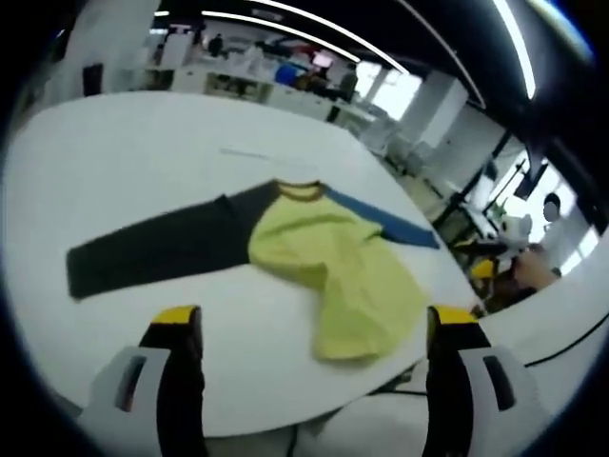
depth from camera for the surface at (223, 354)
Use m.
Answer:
0.180 meters.
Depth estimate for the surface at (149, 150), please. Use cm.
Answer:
35.1 centimeters.
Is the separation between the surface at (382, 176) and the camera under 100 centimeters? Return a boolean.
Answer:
True
